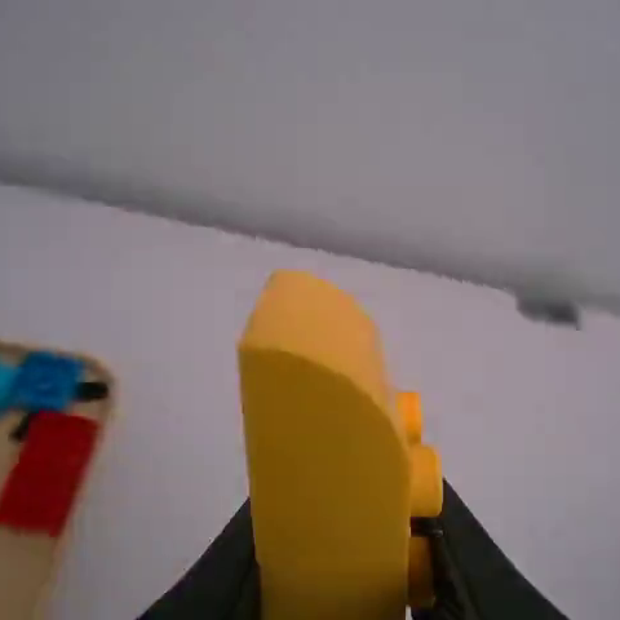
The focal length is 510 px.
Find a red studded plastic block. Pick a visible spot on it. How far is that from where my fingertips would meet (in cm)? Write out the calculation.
Where the fingertips would meet: at (352, 497), depth ≈ 9.5 cm
Red studded plastic block: at (38, 494), depth ≈ 27.7 cm
Forward = object depth - fingertip depth = 27.7 - 9.5 = 18.2 cm
Right of the fingertips ≈ -17.3 cm
Down from the fingertips ≈ 6.5 cm
Distance = √(forward² + right² + down²) = √(18.2² + (-17.3)² + 6.5²) = 25.9 cm
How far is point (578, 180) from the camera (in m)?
0.422
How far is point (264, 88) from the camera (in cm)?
37.0
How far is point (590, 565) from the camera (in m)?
0.350
